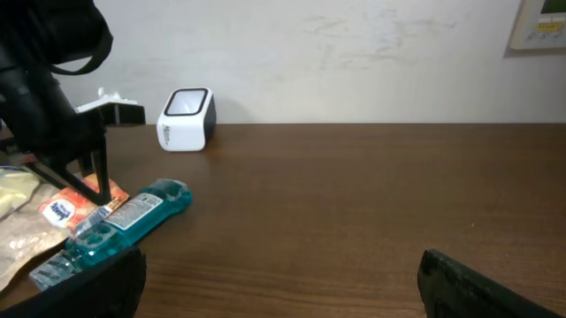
Input: Which way, left or right, should the orange-and-yellow packet be dragged across the image to reach the blue bottle?
Options: left | right
Output: right
Input: If the gripper heads right from where it is now, is it moving toward the white label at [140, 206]?
Options: No | Yes
Output: No
Input: would the gripper's fingertips end up beyond the white label after going 4 inches forward?
Options: Yes | No
Output: No
